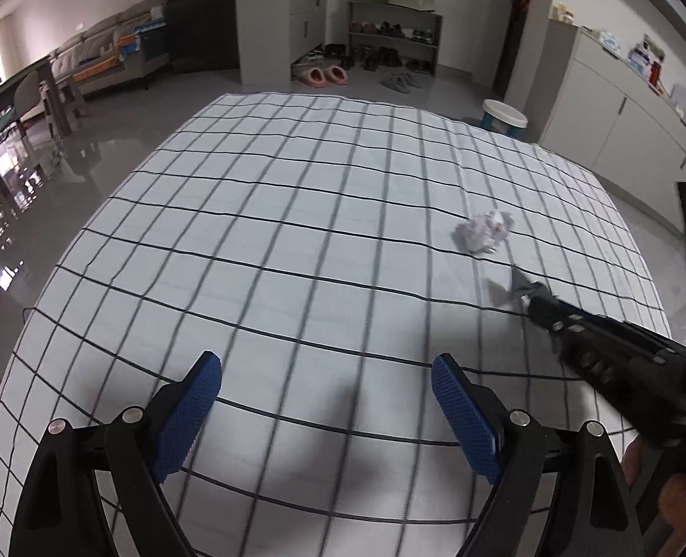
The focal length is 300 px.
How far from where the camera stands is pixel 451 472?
130 mm

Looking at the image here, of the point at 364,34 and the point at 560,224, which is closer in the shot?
the point at 560,224

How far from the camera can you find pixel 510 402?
0.507ft

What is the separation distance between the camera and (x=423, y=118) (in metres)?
0.371

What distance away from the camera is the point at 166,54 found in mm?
1735

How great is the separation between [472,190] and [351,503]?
0.287m

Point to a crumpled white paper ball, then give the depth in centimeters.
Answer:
(485,237), 20.8 centimeters

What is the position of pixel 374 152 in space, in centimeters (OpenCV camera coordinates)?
(3.4, -13.5, 29.9)

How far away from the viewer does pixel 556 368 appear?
0.169 m

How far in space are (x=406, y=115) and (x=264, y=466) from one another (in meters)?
0.425

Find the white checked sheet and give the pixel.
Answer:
[279, 241]

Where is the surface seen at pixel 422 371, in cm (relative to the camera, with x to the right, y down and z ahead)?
(4.7, 5.4, 16.6)

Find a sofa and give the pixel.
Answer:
(103, 54)

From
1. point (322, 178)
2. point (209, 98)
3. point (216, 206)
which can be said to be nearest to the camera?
point (216, 206)

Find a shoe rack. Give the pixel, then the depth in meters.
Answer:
(392, 33), 1.850 meters

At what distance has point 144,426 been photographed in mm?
60

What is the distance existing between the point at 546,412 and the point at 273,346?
0.606 feet

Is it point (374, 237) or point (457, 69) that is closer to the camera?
point (374, 237)

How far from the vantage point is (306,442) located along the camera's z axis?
0.137 meters

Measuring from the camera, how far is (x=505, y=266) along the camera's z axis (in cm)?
21.9

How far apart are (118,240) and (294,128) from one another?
0.235 metres
